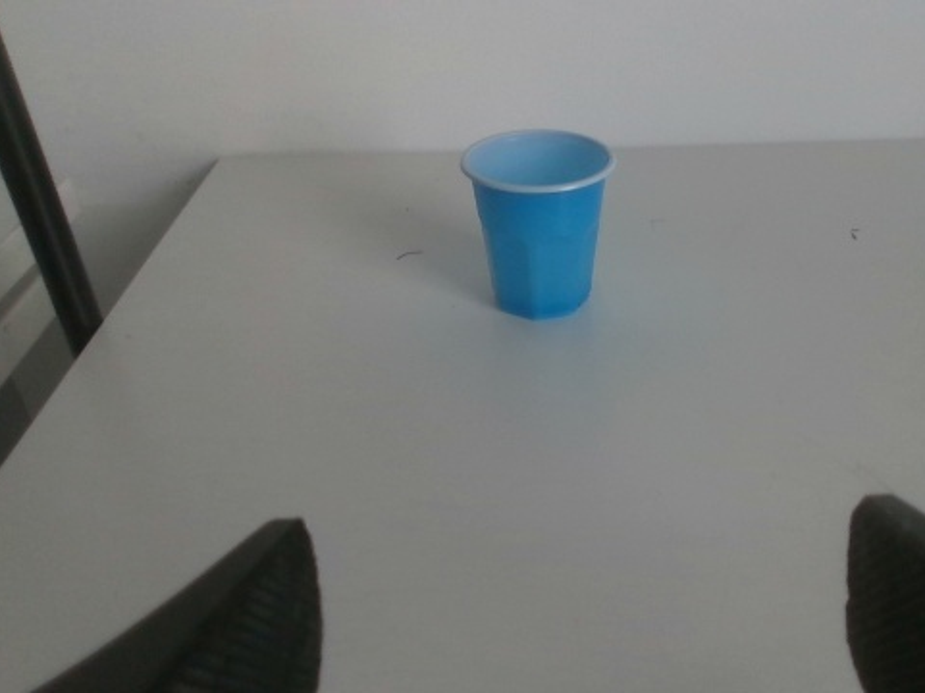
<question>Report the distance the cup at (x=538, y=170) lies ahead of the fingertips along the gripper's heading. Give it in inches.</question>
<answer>Something like 13.8 in.</answer>
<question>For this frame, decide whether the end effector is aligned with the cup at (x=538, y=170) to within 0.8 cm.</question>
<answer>no</answer>
